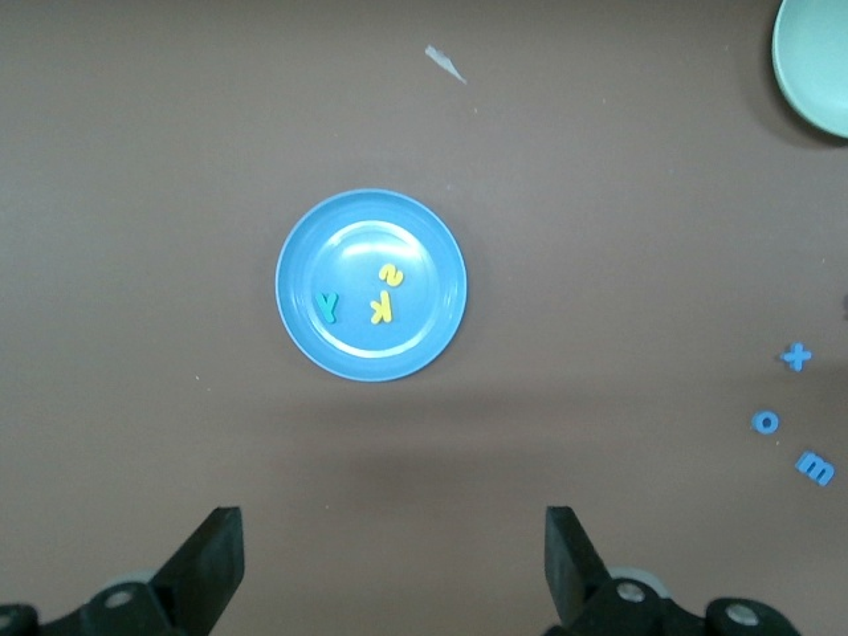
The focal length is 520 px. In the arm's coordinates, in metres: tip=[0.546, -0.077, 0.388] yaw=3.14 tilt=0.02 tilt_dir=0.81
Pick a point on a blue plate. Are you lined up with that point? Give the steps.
Blue plate: at (372, 285)
Spot straight below the gripper: (424, 344)
Gap right in the image ≈ -0.054 m
Gap up in the image ≈ 0.063 m
Image right, in the arm's axes = (cos(yaw), sin(yaw)) = (cos(3.14), sin(3.14)) = (-1.000, 0.002)
Image up, in the arm's axes = (-sin(yaw), cos(yaw)) = (-0.002, -1.000)
Move = gap right × image right + gap up × image up = -0.054 × (-1.000, 0.002) + 0.063 × (-0.002, -1.000) = (0.054, -0.063) m
Goal = tip + move = (0.546, -0.077) + (0.054, -0.063) = (0.600, -0.140) m
Distance to move = √(0.054² + (-0.063)²) = 0.083 m
Lined up (within 0.02 m)? 0.083 ≥ 0.02, so no
